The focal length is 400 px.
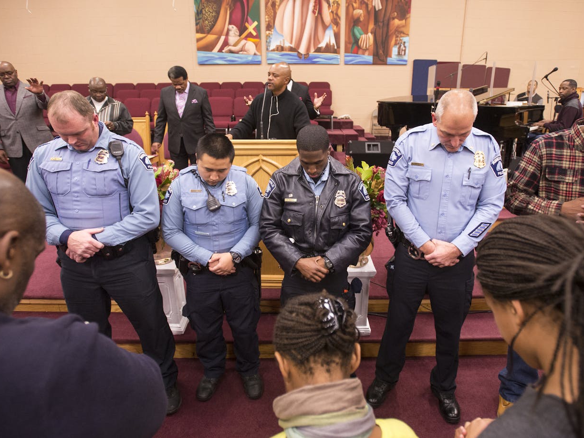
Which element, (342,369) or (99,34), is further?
(99,34)

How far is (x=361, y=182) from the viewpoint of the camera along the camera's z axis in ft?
7.41

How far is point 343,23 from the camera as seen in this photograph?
9.30m

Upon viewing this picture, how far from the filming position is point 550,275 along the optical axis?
0.79 metres

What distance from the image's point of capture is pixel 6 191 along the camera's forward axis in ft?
2.60

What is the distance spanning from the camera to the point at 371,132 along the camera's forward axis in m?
10.3

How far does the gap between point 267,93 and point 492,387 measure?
3.00 metres

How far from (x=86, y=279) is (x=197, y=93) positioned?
3.28 m

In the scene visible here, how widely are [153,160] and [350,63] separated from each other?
626 centimetres

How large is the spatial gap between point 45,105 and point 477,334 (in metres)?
4.82

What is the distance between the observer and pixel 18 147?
4576mm

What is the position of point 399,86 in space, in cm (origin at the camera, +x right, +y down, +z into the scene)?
(268, -331, 991)

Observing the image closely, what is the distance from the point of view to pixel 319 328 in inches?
41.7

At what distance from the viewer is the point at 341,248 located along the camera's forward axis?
2.16 metres

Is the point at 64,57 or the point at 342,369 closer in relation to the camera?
the point at 342,369

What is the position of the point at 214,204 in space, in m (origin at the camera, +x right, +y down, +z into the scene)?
(-0.43, -0.08, 2.22)

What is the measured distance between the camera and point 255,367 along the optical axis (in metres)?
2.53

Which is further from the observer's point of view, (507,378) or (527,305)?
(507,378)

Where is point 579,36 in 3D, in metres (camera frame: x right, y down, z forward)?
(7.01, -4.46, 9.53)

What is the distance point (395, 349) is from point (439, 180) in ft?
3.28

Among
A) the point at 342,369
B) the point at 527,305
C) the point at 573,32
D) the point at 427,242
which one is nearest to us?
the point at 527,305

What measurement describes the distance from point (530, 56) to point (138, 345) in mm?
10939

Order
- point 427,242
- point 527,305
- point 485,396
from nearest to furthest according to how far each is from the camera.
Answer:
1. point 527,305
2. point 427,242
3. point 485,396
